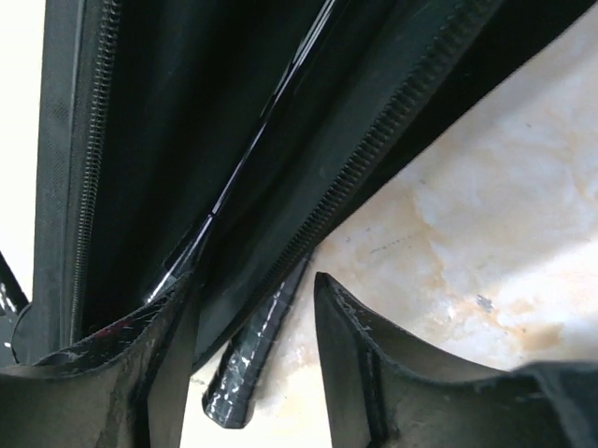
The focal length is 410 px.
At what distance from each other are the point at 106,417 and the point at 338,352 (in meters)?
0.06

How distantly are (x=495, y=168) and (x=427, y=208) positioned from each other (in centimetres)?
3.5

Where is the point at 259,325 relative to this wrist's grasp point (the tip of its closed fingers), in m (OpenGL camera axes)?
(-0.006, -0.032, -0.062)

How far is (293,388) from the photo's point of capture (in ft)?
0.77

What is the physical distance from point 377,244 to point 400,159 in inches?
1.76

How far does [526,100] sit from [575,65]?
2.2 cm

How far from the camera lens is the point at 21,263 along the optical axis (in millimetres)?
273

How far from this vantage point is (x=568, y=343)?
7.79 inches

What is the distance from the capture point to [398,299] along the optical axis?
214mm

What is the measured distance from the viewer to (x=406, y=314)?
214mm

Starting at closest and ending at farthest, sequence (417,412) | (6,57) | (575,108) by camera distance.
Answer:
(417,412)
(575,108)
(6,57)

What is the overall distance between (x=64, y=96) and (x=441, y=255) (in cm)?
17.7

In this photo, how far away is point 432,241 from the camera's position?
0.678 ft

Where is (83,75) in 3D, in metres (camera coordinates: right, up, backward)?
(-0.049, 0.034, -0.088)

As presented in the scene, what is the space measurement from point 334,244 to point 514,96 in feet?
0.36

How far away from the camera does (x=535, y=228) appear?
19.5cm

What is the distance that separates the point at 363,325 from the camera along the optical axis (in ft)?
0.32

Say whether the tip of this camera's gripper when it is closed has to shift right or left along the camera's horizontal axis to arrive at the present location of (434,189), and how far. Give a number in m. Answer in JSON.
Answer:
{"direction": "right", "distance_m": 0.081}

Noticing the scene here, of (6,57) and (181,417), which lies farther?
(6,57)

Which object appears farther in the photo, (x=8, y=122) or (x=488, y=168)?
(x=8, y=122)

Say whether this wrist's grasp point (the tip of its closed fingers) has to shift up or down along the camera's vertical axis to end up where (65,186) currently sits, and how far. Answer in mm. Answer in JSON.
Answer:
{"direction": "up", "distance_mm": 32}

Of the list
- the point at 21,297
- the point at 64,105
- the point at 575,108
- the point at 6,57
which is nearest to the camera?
the point at 64,105

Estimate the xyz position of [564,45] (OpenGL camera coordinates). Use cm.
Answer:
(11.5, 7.8, -18.3)

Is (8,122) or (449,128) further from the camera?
(8,122)

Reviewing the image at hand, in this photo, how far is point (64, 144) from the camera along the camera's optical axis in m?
0.10

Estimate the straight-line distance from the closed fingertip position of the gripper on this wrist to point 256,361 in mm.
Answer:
84

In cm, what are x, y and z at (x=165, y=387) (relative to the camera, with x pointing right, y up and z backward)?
(-3.1, -3.8, -9.1)
